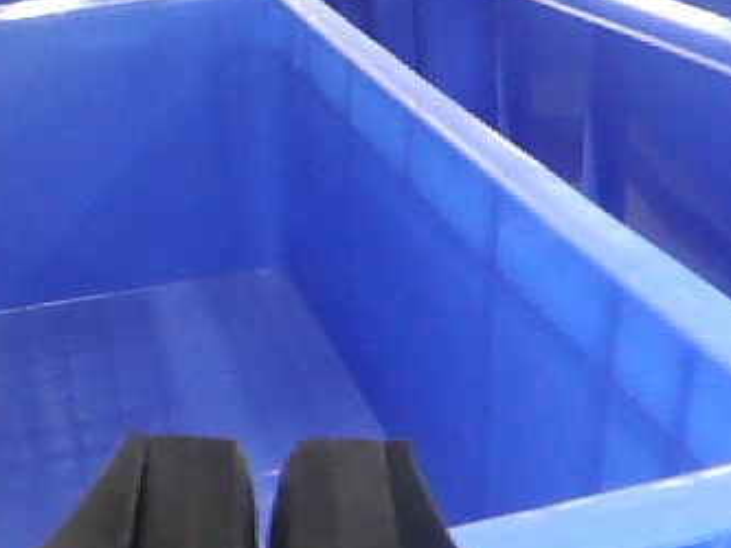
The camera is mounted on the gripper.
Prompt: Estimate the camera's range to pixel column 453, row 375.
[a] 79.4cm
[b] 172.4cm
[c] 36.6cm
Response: [c] 36.6cm

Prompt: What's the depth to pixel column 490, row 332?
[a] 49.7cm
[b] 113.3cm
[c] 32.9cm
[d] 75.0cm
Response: [c] 32.9cm

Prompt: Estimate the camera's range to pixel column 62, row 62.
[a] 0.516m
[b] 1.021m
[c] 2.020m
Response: [a] 0.516m

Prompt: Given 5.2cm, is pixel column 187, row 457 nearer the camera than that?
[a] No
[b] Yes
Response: [a] No

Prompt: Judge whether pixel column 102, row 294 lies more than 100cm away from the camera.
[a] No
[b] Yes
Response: [a] No

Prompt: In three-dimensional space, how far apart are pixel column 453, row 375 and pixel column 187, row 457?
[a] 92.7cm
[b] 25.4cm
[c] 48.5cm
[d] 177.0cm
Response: [b] 25.4cm

